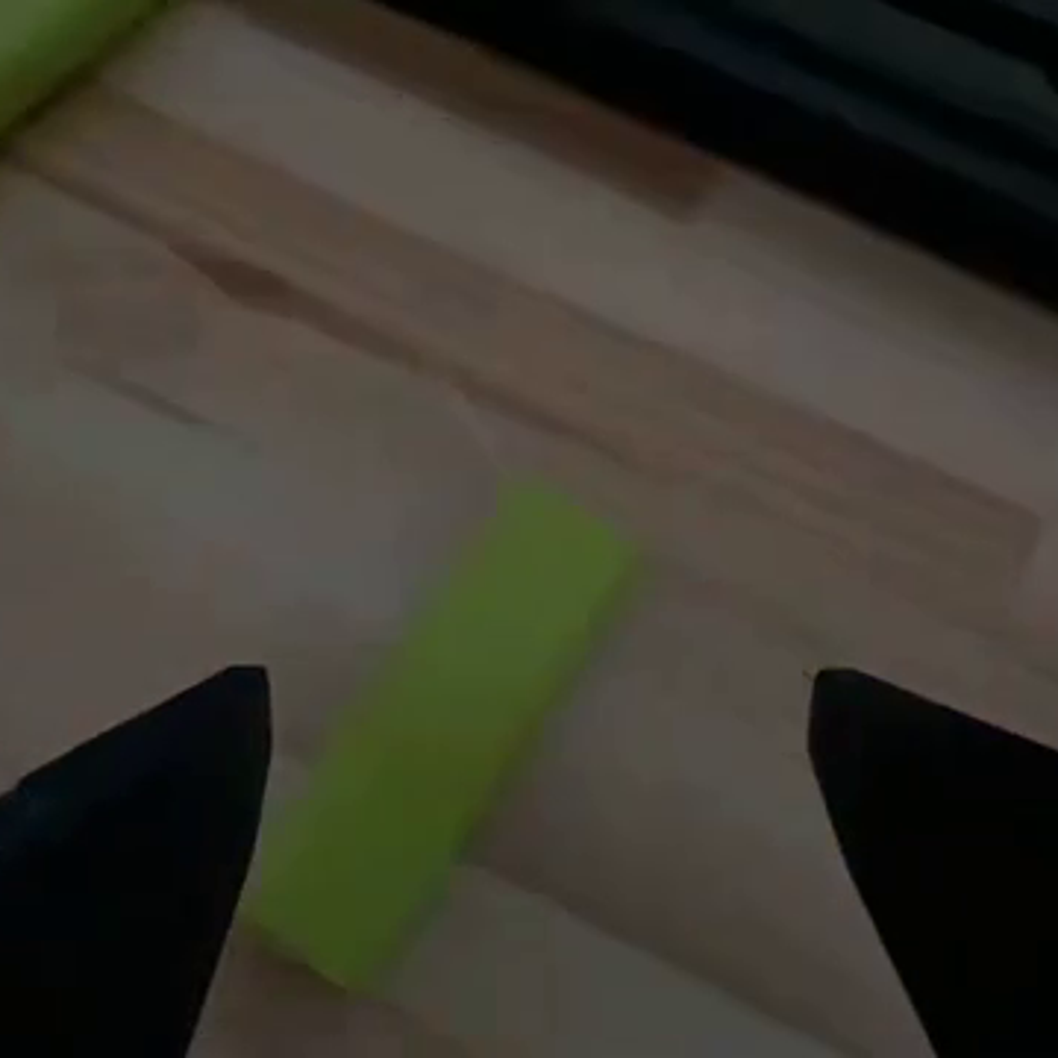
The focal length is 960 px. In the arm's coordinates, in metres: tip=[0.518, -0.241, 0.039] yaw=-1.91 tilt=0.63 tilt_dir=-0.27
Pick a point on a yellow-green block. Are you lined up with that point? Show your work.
Yellow-green block: at (448, 730)
Going straight down, the gripper lands at: (541, 718)
Offset right in the image ≈ -0.013 m
Offset up in the image ≈ -0.002 m
Image right, in the arm's axes = (cos(yaw), sin(yaw)) = (cos(-1.91), sin(-1.91)) = (-0.333, -0.943)
Image up, in the arm's axes = (-sin(yaw), cos(yaw)) = (0.943, -0.333)
Move = offset right × image right + offset up × image up = -0.013 × (-0.333, -0.943) + (-0.002) × (0.943, -0.333) = (0.002, 0.013) m
Target = tip + move = (0.518, -0.241) + (0.002, 0.013) = (0.520, -0.228) m
Length of the move = √(0.002² + 0.013²) = 0.013 m
Lined up (within 0.02 m)? 0.013 < 0.02, so yes
